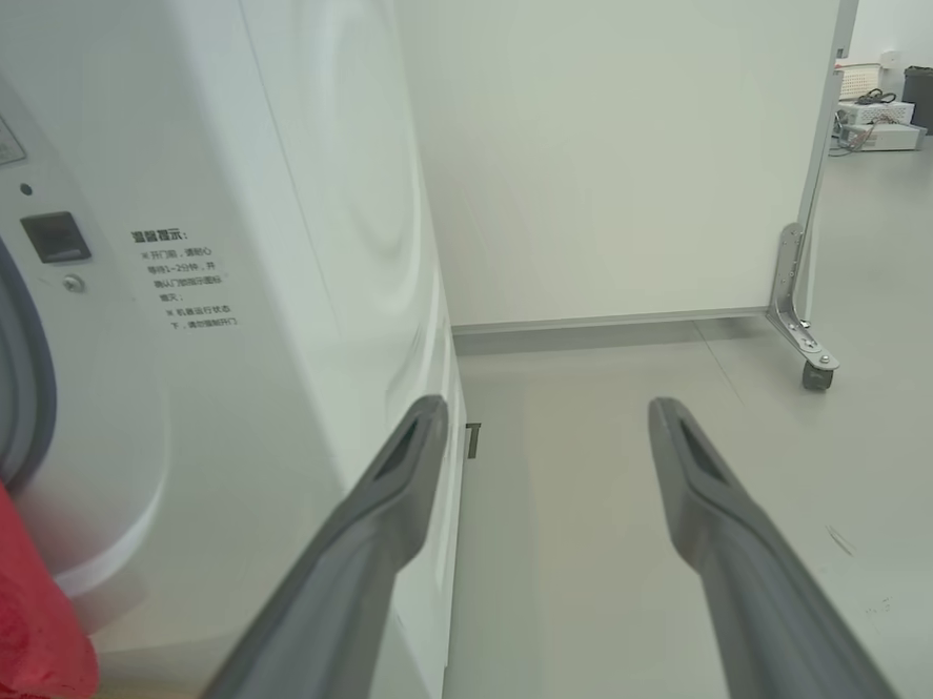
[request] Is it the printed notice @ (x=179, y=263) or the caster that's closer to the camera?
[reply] the printed notice
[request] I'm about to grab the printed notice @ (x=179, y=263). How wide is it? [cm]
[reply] 3.5 centimetres
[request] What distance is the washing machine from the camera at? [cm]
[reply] 18.8 centimetres
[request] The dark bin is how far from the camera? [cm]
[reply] 305.3 centimetres
